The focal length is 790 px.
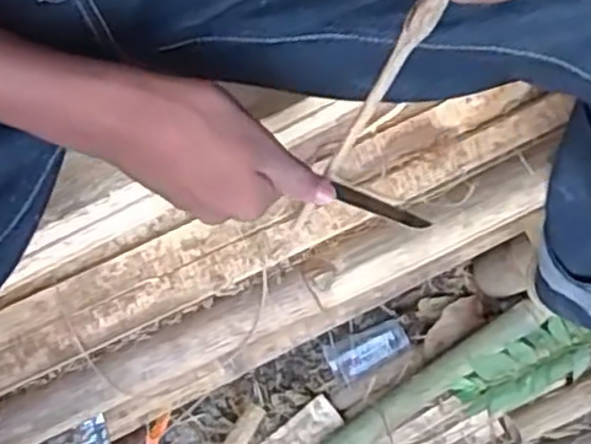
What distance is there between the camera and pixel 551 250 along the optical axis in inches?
25.69

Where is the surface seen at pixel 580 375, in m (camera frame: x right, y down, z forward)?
(0.461, 0.248, 1.263)

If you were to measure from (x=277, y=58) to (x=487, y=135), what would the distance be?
23.0 cm

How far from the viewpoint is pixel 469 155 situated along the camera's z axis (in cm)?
61.2

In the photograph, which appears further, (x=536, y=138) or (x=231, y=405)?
(x=231, y=405)

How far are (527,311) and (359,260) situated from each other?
72.0cm

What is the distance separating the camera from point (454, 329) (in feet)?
4.199

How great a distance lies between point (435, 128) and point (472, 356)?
705 mm

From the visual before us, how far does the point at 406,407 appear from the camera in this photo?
120.5 centimetres

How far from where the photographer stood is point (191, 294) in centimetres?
58.5

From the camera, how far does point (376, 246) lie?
595mm

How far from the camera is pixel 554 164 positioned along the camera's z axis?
1.865 feet

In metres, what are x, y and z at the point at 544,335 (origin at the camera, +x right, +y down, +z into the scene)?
(0.402, 0.182, 1.261)

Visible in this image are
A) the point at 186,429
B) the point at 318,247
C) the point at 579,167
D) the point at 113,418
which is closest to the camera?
the point at 579,167

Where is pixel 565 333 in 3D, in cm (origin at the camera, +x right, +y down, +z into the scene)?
(43.7, 18.1, 126.4)

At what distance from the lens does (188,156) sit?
40.1cm

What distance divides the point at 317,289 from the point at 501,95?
0.700 ft

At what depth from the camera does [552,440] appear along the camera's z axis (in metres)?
1.228

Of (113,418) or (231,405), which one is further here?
(231,405)

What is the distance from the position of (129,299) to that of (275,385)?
2.425ft

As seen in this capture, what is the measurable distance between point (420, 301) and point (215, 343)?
30.74 inches

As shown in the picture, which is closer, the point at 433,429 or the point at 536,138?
the point at 536,138

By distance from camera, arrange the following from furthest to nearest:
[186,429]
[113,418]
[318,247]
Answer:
[186,429], [113,418], [318,247]
